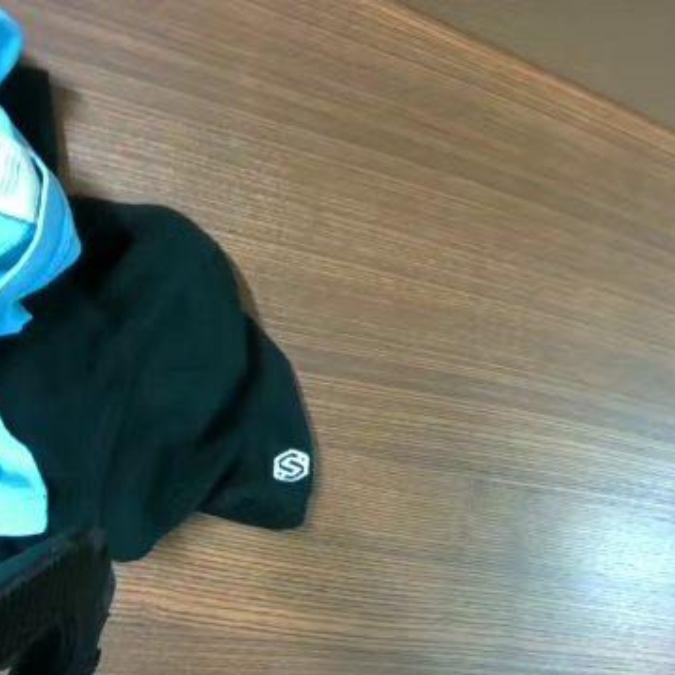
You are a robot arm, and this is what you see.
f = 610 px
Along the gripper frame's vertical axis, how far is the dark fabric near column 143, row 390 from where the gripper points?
Down: 7.1 cm
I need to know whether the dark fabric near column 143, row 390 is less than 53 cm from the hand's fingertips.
Yep
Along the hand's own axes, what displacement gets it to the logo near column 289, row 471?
Left: 6.1 cm / down: 12.5 cm / forward: 17.8 cm
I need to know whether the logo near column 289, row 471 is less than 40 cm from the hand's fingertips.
Yep
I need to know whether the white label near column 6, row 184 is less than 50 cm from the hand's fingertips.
Yep
